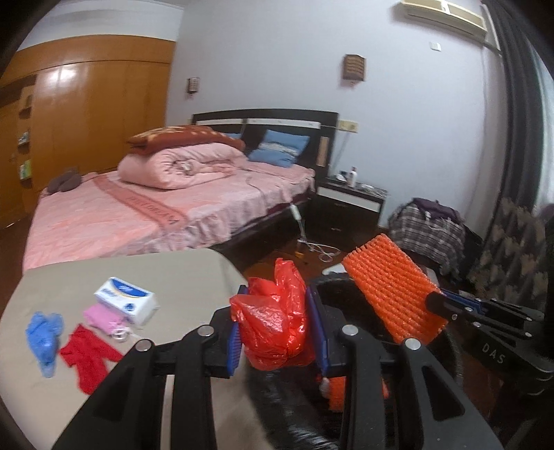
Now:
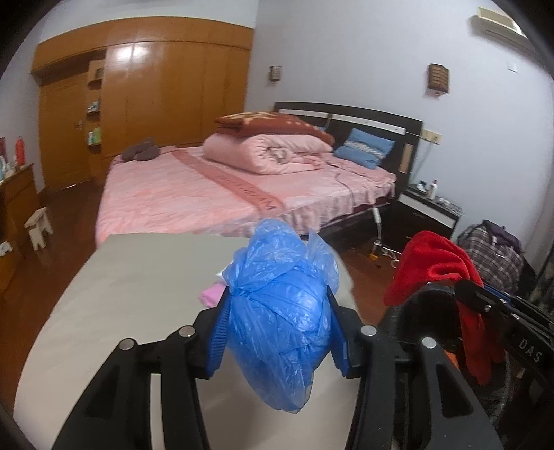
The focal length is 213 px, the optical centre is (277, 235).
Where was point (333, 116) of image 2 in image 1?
[248, 121]
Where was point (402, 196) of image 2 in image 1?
[321, 189]
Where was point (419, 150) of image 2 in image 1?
[336, 141]
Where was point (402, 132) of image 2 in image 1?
[317, 126]
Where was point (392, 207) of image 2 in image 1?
[312, 201]
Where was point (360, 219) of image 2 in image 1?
[277, 219]
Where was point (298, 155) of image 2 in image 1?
[207, 165]
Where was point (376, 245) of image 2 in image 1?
[300, 242]
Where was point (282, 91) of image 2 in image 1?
[200, 102]
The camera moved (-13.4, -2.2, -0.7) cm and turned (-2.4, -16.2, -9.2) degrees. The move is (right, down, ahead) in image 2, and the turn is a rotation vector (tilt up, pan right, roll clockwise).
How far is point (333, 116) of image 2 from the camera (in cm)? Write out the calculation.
In image 1: (248, 121)
Lens distortion: too large to triangulate
Depth ~ 188.4 cm
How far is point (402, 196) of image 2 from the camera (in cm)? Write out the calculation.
In image 1: (321, 189)
Lens distortion: too large to triangulate
Depth ~ 131.9 cm
